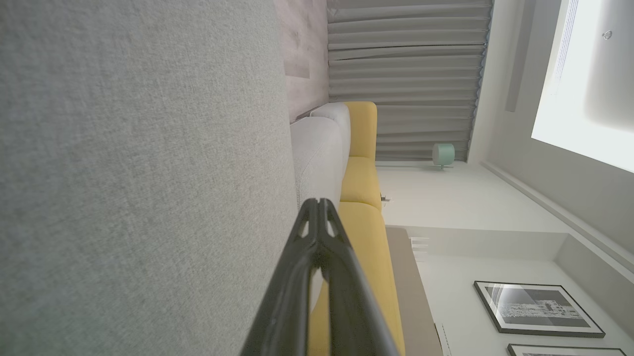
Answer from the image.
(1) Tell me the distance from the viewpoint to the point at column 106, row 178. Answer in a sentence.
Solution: The point at column 106, row 178 is at a depth of 11.0 cm.
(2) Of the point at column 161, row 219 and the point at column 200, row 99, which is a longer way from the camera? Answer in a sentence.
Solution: Of the pair the point at column 161, row 219 and the point at column 200, row 99, the one farther out is the point at column 200, row 99.
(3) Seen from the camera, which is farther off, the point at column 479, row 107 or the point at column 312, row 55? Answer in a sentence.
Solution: Comparing the point at column 312, row 55 and the point at column 479, row 107, the more distant object is the point at column 479, row 107.
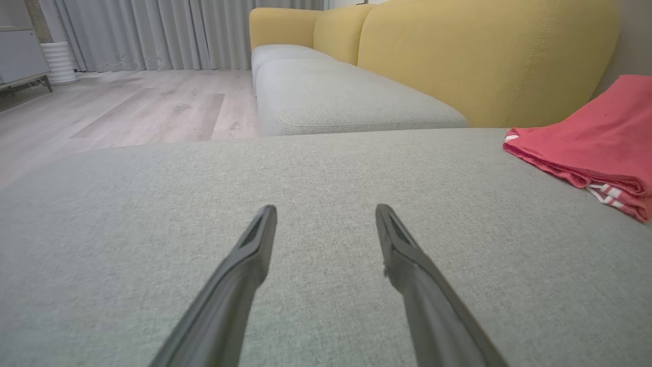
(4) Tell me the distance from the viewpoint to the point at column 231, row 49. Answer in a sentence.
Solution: The point at column 231, row 49 is at a depth of 306.5 cm.
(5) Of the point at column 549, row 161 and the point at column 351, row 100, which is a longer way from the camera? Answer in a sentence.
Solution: Of the pair the point at column 549, row 161 and the point at column 351, row 100, the one farther out is the point at column 351, row 100.
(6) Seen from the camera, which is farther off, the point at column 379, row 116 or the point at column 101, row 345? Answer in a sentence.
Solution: Comparing the point at column 101, row 345 and the point at column 379, row 116, the more distant object is the point at column 379, row 116.
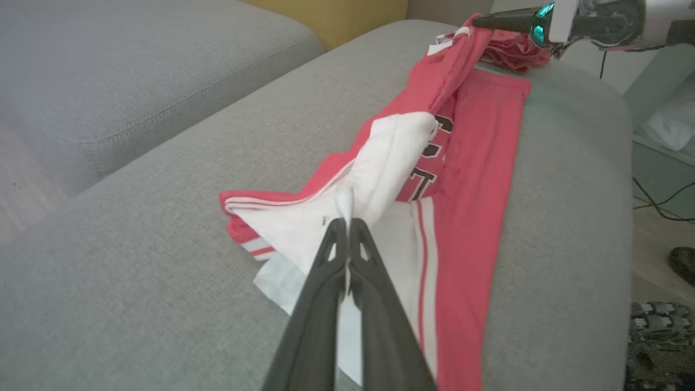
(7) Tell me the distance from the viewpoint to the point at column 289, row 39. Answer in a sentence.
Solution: The point at column 289, row 39 is at a depth of 56.4 cm.
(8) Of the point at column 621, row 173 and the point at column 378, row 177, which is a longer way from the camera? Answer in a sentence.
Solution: Of the pair the point at column 621, row 173 and the point at column 378, row 177, the one farther out is the point at column 621, row 173.
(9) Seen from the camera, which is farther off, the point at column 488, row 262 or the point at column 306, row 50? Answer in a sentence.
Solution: Comparing the point at column 306, row 50 and the point at column 488, row 262, the more distant object is the point at column 306, row 50.
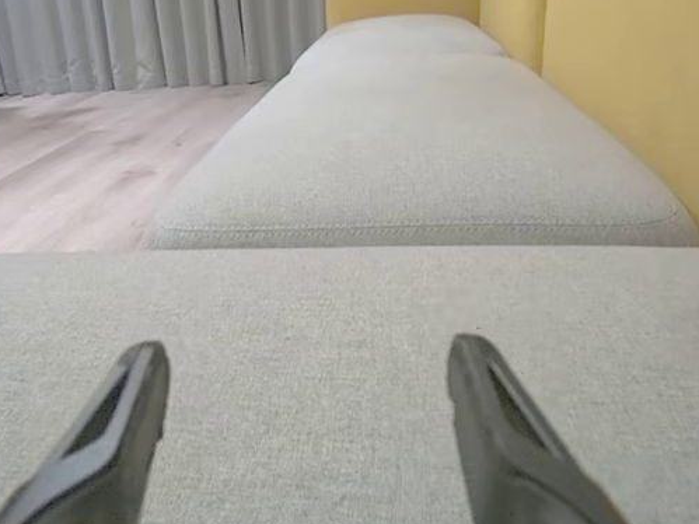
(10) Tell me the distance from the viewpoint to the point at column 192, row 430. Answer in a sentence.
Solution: The point at column 192, row 430 is at a depth of 27.9 cm.
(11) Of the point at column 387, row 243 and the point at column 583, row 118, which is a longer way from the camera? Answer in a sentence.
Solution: Of the pair the point at column 387, row 243 and the point at column 583, row 118, the one farther out is the point at column 583, row 118.
